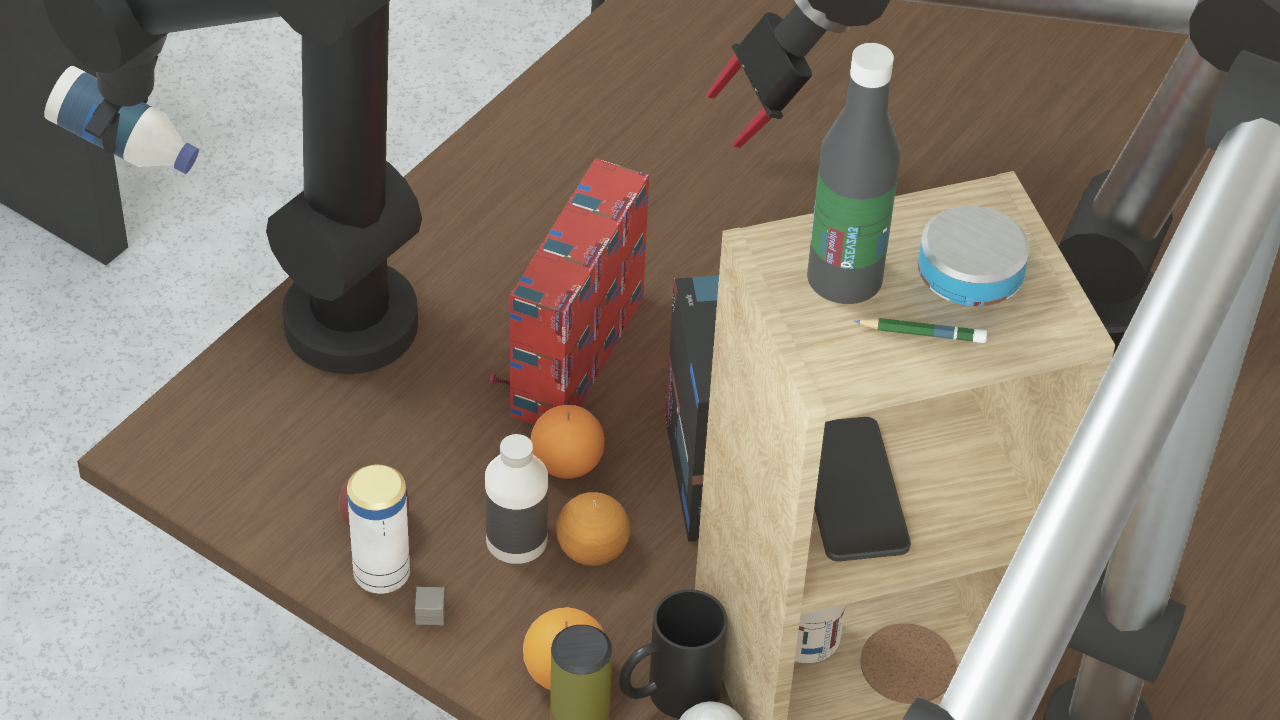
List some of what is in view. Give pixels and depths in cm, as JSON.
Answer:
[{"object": "box", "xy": [578, 291], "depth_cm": 256.5}, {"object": "mug", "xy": [682, 653], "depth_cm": 238.1}]

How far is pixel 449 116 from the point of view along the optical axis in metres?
4.147

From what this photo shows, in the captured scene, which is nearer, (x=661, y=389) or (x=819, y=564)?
(x=819, y=564)

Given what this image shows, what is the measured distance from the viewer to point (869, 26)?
3.103m

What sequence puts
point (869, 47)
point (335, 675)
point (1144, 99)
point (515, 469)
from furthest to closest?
point (335, 675), point (1144, 99), point (515, 469), point (869, 47)

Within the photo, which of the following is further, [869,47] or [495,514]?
[495,514]

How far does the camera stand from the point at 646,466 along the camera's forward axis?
8.706ft

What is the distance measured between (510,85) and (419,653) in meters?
0.781

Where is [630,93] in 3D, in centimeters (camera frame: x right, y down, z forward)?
(-1.1, -29.7, 301.4)

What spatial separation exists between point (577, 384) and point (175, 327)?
1.316 metres

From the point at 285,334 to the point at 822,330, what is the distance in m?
0.820

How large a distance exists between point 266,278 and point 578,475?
139.5 cm

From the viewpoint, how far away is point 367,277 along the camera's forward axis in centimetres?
266.5

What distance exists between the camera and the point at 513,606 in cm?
253.4

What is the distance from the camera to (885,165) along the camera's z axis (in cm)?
201.4

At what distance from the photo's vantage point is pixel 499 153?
2.943 metres

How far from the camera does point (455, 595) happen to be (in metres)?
2.541

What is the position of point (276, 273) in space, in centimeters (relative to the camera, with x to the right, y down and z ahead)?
(-52.6, -12.5, 391.3)
